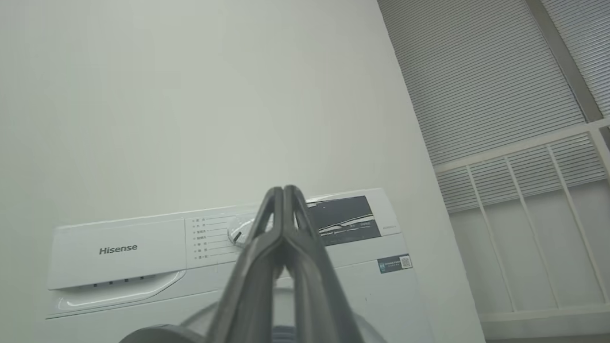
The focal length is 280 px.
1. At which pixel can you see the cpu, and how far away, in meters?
I can't see the cpu here.
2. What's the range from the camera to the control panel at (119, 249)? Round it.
From the lens, the control panel at (119, 249) is about 0.4 m away.
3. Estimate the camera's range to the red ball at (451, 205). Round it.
I can't tell, because I don't see any red ball.
